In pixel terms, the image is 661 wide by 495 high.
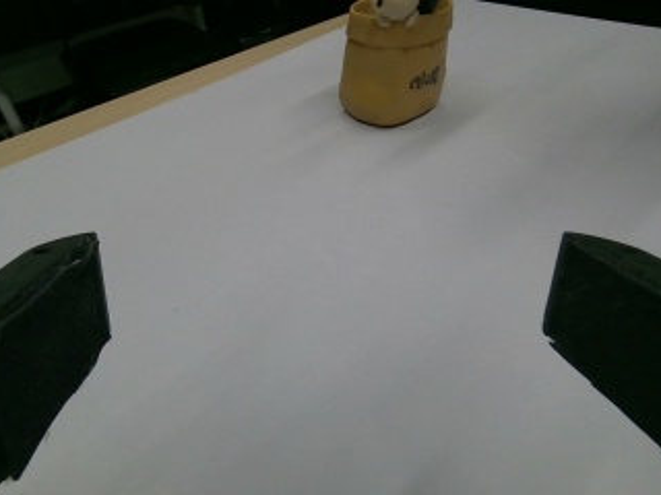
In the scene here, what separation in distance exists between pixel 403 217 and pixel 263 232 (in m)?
0.084

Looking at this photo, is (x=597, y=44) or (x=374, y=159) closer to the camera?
(x=374, y=159)

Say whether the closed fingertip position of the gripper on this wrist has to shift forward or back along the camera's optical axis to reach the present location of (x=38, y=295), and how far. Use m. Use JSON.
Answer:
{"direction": "back", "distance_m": 0.046}

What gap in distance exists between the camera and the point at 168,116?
38.1 cm

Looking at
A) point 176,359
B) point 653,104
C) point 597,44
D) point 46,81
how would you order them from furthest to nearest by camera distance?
point 46,81 > point 597,44 > point 653,104 > point 176,359

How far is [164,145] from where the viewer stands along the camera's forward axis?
1.131 feet

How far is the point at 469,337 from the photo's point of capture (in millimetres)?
206

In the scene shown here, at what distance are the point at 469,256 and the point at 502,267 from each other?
0.017 meters

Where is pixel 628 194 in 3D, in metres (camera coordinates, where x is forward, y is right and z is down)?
(0.283, 0.179, -0.032)

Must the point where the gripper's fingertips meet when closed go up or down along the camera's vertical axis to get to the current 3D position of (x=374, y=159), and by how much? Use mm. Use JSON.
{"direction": "up", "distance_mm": 64}

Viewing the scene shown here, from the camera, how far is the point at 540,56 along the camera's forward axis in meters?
0.447

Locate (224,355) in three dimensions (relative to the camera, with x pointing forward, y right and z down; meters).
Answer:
(0.200, -0.048, 0.049)

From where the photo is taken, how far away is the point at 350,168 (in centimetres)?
31.2

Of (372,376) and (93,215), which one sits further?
(93,215)

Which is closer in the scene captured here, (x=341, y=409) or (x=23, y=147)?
(x=341, y=409)

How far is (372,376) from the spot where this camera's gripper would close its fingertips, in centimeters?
9.7

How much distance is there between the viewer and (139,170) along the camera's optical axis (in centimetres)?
31.8

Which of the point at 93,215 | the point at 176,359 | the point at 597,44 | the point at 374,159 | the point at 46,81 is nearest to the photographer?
the point at 176,359

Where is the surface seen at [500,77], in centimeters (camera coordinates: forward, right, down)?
(41.6, 15.3, -15.4)

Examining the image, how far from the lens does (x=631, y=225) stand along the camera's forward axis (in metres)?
0.261

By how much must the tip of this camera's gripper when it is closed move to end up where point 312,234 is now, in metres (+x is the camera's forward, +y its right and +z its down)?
(0.149, -0.012, -0.010)

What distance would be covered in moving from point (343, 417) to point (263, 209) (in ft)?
0.476

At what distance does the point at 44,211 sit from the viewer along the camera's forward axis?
0.932 ft

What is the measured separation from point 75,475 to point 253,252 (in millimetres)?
133

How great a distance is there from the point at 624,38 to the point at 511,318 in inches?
16.37

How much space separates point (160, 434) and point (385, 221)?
0.540 ft

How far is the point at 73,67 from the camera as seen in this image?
1117mm
